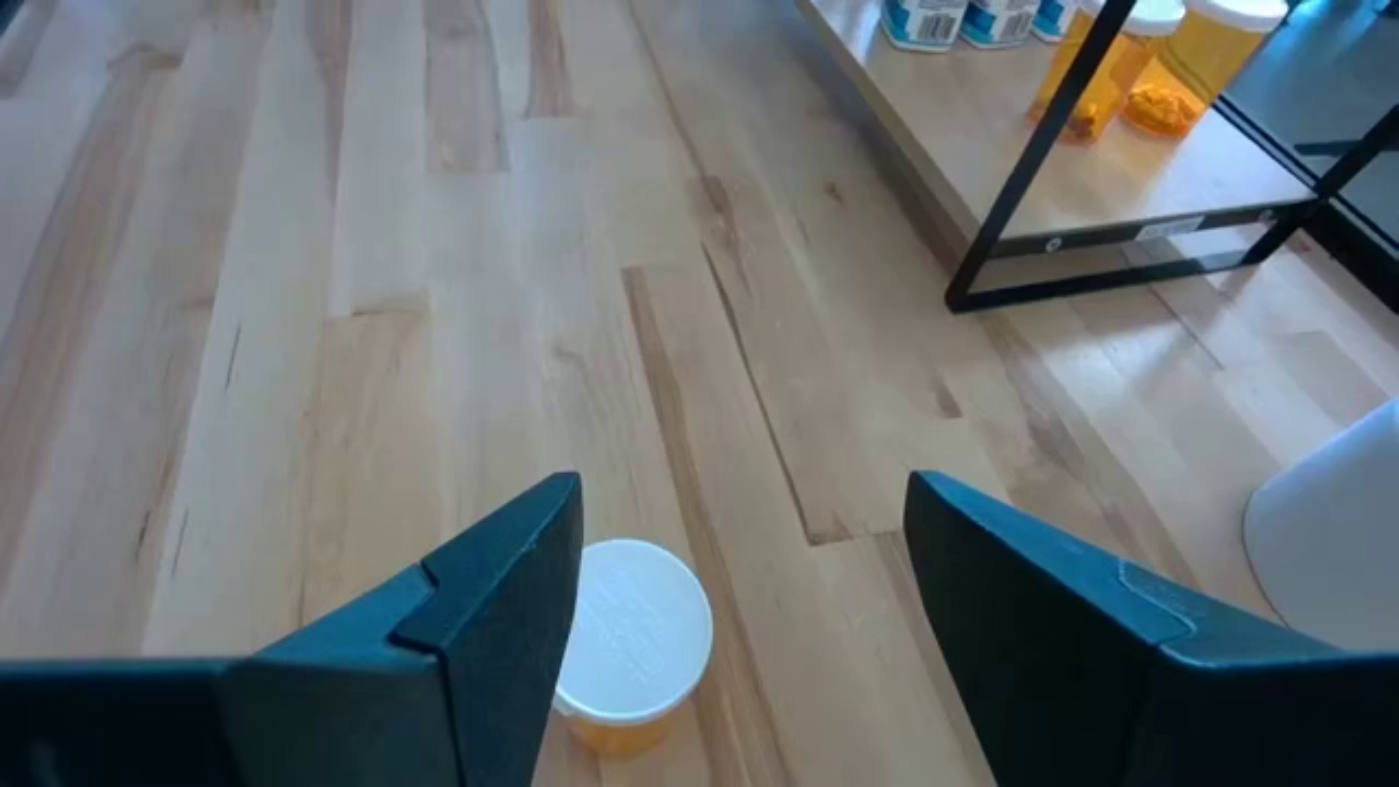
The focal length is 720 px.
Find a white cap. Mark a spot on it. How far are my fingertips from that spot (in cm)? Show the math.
Where the fingertips would meet: at (767, 518), depth ≈ 10.9 cm
White cap: at (643, 619), depth ≈ 17.3 cm
Forward = object depth - fingertip depth = 17.3 - 10.9 = 6.4 cm
Right of the fingertips ≈ -2.4 cm
Down from the fingertips ≈ 3.6 cm
Distance = √(forward² + right² + down²) = √(6.4² + (-2.4)² + 3.6²) = 7.7 cm
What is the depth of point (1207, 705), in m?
0.054
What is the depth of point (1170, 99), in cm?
35.9
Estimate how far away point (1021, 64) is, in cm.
40.2
